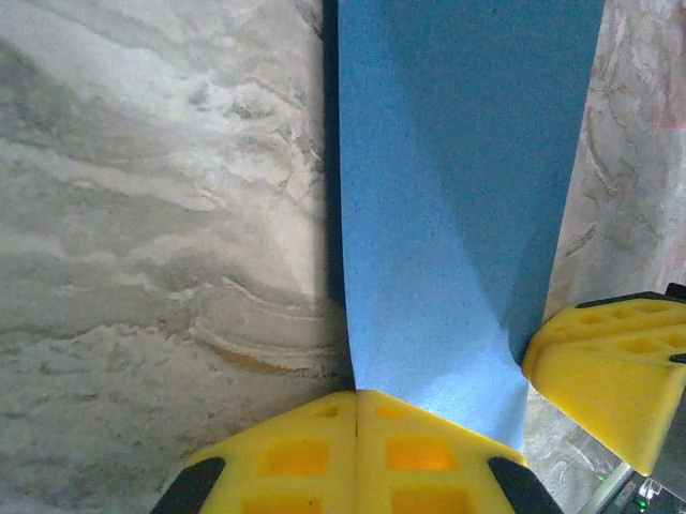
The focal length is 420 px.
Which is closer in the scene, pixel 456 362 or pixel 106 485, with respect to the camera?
pixel 106 485

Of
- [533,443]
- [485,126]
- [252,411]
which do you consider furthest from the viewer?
[533,443]

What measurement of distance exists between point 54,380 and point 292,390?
0.04m

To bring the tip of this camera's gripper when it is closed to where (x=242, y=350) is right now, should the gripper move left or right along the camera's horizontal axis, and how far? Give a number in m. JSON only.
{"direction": "left", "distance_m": 0.020}

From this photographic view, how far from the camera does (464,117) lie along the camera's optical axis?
0.09 m

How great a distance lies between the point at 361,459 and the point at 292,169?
47 millimetres

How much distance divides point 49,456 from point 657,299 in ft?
0.63

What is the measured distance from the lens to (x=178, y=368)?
68 mm

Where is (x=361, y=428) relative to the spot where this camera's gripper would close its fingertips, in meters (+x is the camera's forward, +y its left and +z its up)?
(-0.021, -0.001, 0.005)

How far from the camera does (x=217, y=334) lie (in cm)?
7.0

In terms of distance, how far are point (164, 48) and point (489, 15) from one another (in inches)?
2.78

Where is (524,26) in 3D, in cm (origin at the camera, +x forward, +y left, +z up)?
(9.9, -4.2, 5.5)

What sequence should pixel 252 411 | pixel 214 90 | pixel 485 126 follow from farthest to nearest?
1. pixel 485 126
2. pixel 252 411
3. pixel 214 90

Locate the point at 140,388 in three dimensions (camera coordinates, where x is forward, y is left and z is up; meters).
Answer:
(0.064, 0.032, -0.020)

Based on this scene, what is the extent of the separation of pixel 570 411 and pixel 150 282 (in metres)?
0.13

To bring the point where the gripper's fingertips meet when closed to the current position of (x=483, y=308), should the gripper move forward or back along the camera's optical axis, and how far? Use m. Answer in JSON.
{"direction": "forward", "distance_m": 0.030}

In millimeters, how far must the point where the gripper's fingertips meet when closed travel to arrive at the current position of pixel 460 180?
59

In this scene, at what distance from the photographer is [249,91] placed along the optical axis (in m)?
0.06

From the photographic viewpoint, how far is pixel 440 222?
99mm

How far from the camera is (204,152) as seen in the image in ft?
0.20

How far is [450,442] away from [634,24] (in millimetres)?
150

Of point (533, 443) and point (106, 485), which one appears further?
point (533, 443)

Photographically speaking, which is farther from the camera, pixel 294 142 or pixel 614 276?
pixel 614 276

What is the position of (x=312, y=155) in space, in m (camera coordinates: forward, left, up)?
(0.073, 0.006, 0.018)

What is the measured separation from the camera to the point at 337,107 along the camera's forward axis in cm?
7.3

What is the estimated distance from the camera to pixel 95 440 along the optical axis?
6.2 centimetres

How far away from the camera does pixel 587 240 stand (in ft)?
0.54
